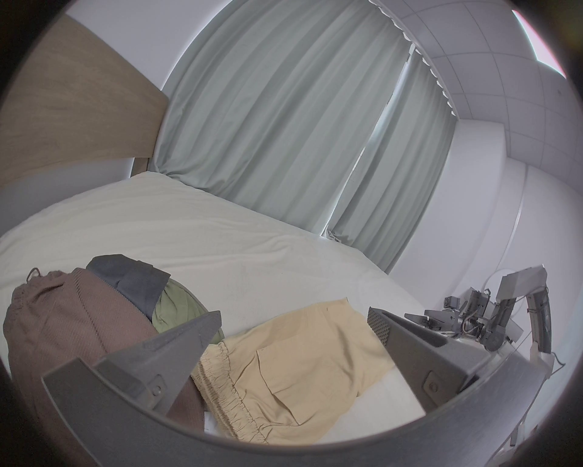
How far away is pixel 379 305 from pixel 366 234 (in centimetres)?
114.0

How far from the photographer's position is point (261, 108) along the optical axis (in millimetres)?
832

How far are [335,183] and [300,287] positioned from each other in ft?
3.338

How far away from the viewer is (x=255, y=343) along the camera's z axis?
179mm

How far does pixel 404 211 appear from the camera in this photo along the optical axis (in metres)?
1.598

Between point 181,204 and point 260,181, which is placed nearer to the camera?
point 181,204

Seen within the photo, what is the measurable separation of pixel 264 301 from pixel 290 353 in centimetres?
15.1

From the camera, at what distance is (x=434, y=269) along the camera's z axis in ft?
4.834

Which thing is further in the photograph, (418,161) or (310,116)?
(418,161)

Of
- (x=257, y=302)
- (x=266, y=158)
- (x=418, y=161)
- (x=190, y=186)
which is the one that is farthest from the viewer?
(x=418, y=161)

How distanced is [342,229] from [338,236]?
77 mm

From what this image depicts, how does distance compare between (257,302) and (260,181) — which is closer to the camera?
(257,302)

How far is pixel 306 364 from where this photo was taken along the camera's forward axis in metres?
0.215

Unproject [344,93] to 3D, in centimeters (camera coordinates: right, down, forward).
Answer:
(41.2, -108.1, 92.4)

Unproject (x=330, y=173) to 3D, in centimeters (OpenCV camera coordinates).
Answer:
(31.3, -48.0, 118.4)

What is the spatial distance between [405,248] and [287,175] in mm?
1850

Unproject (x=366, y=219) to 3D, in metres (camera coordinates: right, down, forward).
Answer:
(0.760, -0.141, 1.490)

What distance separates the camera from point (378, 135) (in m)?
1.143

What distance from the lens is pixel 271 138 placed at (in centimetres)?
96.9

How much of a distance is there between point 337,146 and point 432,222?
1.646 metres

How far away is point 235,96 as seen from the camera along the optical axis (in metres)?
0.753

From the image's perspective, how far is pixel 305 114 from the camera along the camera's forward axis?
93.1cm

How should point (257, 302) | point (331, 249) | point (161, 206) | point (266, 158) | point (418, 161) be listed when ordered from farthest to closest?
point (418, 161)
point (331, 249)
point (266, 158)
point (161, 206)
point (257, 302)
